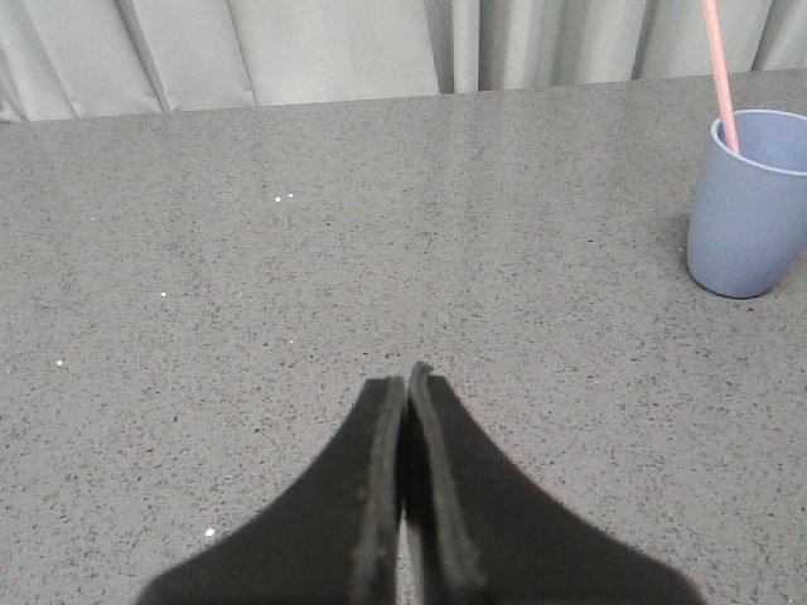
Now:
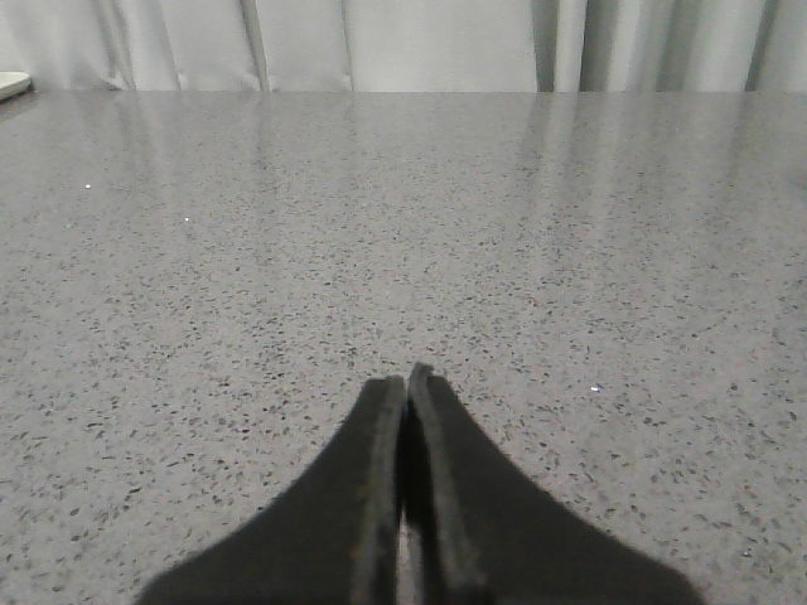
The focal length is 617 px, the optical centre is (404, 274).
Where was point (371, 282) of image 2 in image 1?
[293, 420]
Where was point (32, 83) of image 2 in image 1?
out of view
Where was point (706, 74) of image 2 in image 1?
[595, 66]
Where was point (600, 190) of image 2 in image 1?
[489, 262]
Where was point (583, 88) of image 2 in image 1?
[482, 88]
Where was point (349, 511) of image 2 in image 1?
on the gripper
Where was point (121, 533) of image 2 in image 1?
out of view
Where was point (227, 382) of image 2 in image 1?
hidden
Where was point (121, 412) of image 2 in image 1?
out of view
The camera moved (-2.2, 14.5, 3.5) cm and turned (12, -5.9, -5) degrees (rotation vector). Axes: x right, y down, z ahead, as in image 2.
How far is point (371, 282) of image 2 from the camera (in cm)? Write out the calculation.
Same point in image 1: (293, 420)
Lens distortion: small
Without the rotation = (293, 420) rotated by (-12, 5.9, 5) degrees = (333, 554)
Disparity in y = 554 - 282 = 272 px
Pixels from centre = 554 - 274 = 280 px
Depth = (focal length * move down - pixels from centre * move ahead) / disparity = (617 * 14.5 - 280 * 3.5) / 272 = (8946.5 - 980) / 272 = 7966.5 / 272 = 29.3 cm
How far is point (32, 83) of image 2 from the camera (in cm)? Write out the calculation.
Same point in image 1: out of view, so can't triangulate
Estimated depth ≈ 66.2 cm
